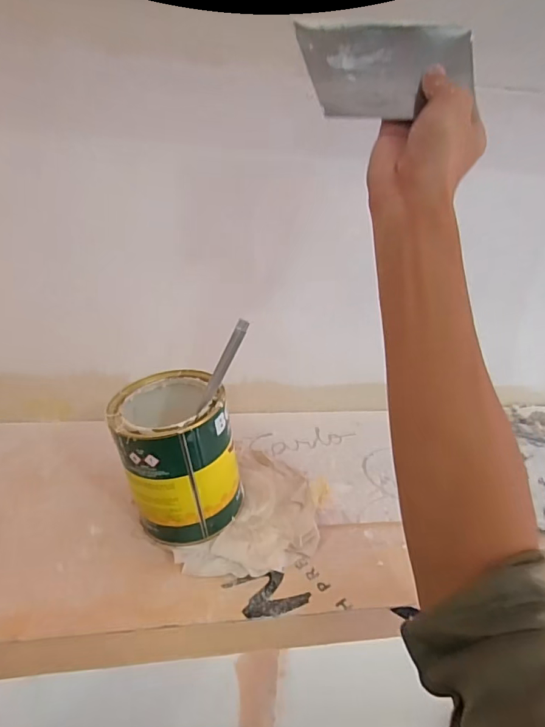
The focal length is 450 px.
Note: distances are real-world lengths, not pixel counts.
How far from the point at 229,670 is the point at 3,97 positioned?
2.913 ft

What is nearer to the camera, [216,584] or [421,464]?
[421,464]

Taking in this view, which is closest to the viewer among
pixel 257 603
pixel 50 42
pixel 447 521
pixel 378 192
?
pixel 447 521

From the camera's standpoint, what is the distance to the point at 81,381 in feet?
2.021

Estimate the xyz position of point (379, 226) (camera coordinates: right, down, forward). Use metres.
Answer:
(0.073, -0.094, 0.309)

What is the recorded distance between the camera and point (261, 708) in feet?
2.583

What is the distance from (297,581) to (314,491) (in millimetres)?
93

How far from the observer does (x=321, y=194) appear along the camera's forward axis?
584mm

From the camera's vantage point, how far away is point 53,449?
1.816 feet

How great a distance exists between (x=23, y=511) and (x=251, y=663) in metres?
0.528

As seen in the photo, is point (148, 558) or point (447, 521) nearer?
point (447, 521)

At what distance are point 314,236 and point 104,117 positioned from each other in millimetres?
287

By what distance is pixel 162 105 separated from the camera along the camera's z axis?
20.82 inches

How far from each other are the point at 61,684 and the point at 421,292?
84.0 centimetres

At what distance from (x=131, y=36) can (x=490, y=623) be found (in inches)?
24.61

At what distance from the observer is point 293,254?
0.610m

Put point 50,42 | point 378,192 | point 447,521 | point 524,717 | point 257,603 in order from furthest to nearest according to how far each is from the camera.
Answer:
1. point 50,42
2. point 257,603
3. point 378,192
4. point 447,521
5. point 524,717

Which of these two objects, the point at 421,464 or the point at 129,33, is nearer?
the point at 421,464

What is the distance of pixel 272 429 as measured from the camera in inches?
24.59

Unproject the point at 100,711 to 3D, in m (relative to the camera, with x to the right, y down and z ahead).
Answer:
(-0.291, 0.587, 0.762)

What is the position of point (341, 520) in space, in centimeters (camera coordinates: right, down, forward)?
(7.2, 16.5, 47.3)

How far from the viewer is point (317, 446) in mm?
598

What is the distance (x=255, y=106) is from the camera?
537 mm
